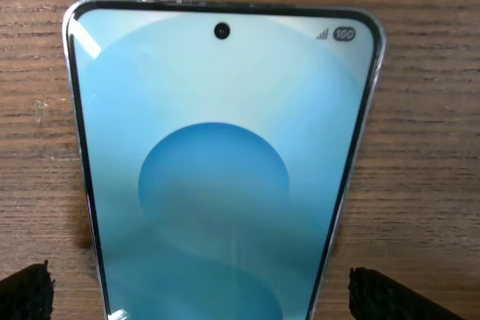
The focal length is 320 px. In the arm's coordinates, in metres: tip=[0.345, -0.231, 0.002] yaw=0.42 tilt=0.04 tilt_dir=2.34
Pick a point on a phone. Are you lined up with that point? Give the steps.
Phone: at (223, 86)
Spot straight below the gripper: (205, 265)
Offset right in the image ≈ 0.004 m
Offset up in the image ≈ 0.056 m
Image right, in the arm's axes = (cos(yaw), sin(yaw)) = (cos(0.42), sin(0.42)) = (0.913, 0.408)
Image up, in the arm's axes = (-sin(yaw), cos(yaw)) = (-0.408, 0.913)
Move = offset right × image right + offset up × image up = 0.004 × (0.913, 0.408) + 0.056 × (-0.408, 0.913) = (-0.019, 0.053) m
Goal = tip + move = (0.345, -0.231) + (-0.019, 0.053) = (0.326, -0.178) m
Length of the move = √((-0.019)² + 0.053²) = 0.056 m
Lined up (within 0.02 m)? 0.056 ≥ 0.02, so no
